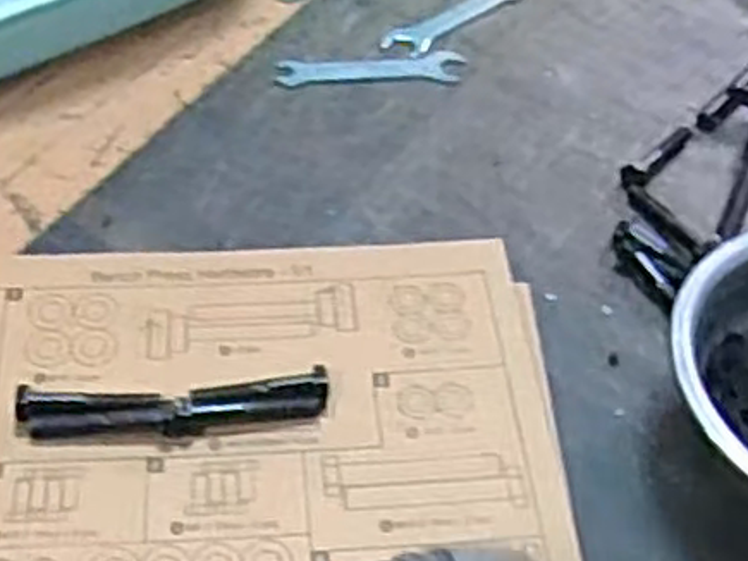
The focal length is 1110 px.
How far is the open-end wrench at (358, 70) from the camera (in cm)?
65.3
